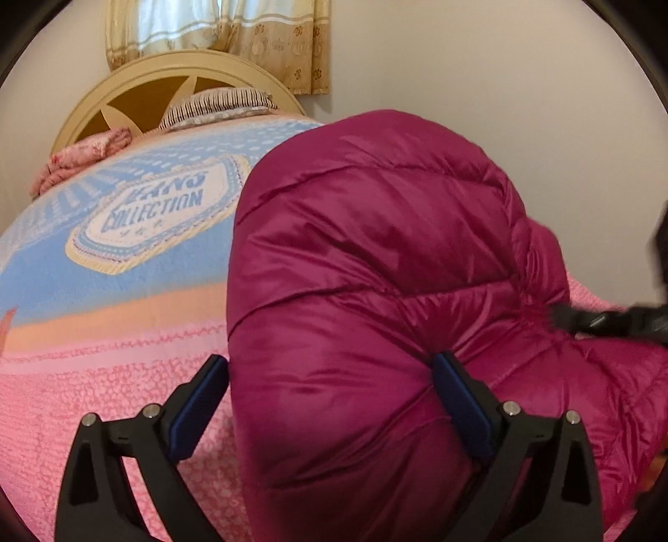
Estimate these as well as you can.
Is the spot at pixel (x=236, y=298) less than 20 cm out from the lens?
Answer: yes
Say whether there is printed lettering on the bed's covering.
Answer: Yes, there is lettering printed on the bed's covering.
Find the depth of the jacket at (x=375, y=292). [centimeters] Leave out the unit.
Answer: 11
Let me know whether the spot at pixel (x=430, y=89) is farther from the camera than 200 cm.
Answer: no
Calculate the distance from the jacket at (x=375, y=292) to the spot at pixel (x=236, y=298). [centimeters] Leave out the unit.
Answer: 7
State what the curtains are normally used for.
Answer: Curtains are normally used to cover a window for privacy and to block light.
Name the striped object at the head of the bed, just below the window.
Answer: It is a pillow.
